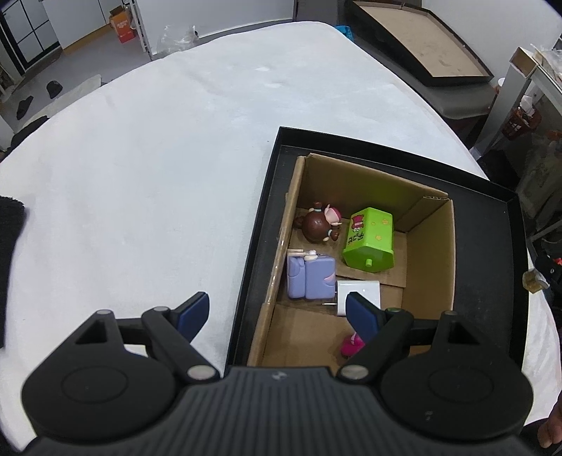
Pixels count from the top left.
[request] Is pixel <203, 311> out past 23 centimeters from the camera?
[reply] nope
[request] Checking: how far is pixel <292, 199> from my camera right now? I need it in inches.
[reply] about 7 inches
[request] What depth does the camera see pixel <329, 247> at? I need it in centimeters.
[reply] about 26 centimeters
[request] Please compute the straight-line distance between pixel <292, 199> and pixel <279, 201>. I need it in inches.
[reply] about 4 inches
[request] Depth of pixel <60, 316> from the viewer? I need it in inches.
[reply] about 9 inches
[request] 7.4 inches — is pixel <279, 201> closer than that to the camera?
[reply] nope
